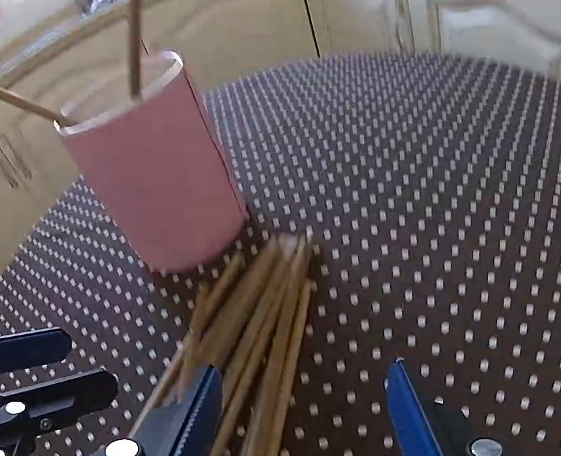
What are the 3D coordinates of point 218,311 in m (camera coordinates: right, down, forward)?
(-0.034, 0.045, 0.220)

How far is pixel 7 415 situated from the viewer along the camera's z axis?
106 mm

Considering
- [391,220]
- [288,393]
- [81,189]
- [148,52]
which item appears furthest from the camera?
[148,52]

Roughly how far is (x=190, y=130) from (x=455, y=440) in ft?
0.665

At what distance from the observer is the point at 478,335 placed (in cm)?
16.9

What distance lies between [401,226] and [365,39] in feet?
2.562

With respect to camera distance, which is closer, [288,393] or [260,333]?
[288,393]

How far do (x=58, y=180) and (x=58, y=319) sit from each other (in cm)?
82.4

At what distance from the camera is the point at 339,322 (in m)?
0.198

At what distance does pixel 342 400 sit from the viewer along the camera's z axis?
6.57 inches

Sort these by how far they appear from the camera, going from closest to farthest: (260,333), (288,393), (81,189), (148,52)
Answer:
(288,393), (260,333), (81,189), (148,52)

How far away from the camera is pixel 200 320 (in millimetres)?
213

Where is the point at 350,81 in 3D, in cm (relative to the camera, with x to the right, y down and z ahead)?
(6.5, -14.1, 37.3)

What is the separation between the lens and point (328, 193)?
26.5 cm

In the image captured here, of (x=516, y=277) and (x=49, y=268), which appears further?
(x=49, y=268)

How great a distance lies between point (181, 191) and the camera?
232 millimetres

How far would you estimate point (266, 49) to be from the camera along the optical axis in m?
1.022

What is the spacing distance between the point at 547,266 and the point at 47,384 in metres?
0.240

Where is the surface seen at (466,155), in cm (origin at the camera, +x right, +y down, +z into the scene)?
(12.5, -5.1, 25.7)

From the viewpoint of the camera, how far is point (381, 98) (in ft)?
1.100

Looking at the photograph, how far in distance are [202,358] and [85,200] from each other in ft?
0.765

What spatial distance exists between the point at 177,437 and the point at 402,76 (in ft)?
1.199
